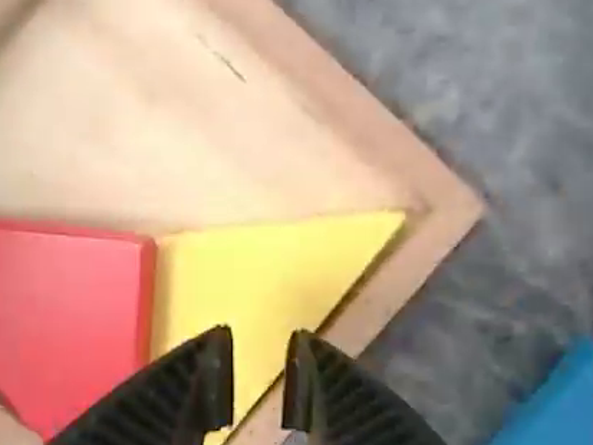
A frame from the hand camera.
Q: Distance of the spot near (x=546, y=421) from the lens?
A: around 16.3 centimetres
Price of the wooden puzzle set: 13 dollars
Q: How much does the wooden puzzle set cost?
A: 13 dollars
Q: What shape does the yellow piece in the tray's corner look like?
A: A triangle
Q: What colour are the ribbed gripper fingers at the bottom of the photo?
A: The gripper fingers are black.
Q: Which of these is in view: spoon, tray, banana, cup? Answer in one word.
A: Tray
Q: which is deeper point (x=5, y=263) or point (x=500, y=269)
A: point (x=500, y=269)
